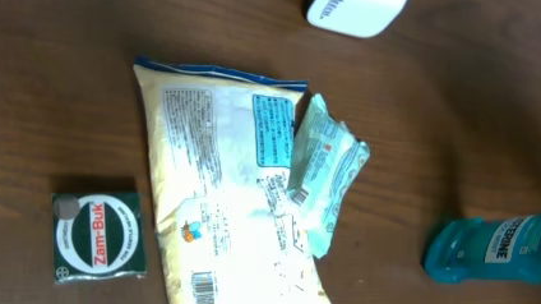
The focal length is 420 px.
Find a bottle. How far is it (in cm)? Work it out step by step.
Position in the image: (514, 249)
Edges: (508, 220), (508, 280)
Size in the image = 280 - 220 = 60 px
Actual size ≈ 5.0 cm
Depth = focal length × actual size / size in the image = 420 × 5.0 / 60 = 35.0 cm
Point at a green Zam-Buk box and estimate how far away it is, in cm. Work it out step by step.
Position in the image: (98, 217)
Edges: (53, 238), (141, 236)
Size in the image = √((141 - 53)² + (238 - 236)²) = 88 px
Actual size ≈ 5.9 cm
Depth = focal length × actual size / size in the image = 420 × 5.9 / 88 = 28.2 cm
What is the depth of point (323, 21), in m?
0.410
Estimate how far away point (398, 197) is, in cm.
42.2
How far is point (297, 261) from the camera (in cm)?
31.2
